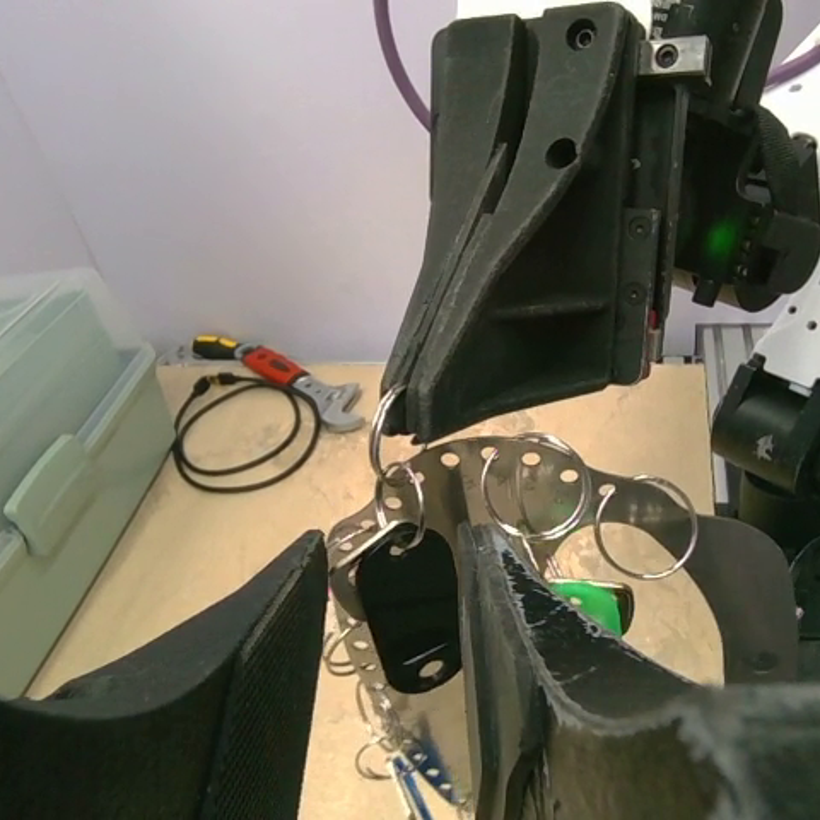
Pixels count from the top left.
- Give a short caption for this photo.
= Robot grippers handling a ringed black tag
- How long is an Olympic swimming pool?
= An Olympic swimming pool is 50 meters long.
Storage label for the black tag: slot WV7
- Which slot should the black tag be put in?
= The black tag should go in slot WV7.
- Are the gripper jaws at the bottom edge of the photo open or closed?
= The jaws at the bottom edge are open, with a gap between them.
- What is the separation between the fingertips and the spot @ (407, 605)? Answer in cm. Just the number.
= 1.4
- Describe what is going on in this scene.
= A black robot gripper holds a metal ring with a black tag hanging from it, while a second pair of jaws reaches in from the bottom of the view. Below them is a curved metal piece with holes, with more rings and colored tags attached. A pale green bin, a looped black cable and an adjustable wrench sit on the light tabletop.
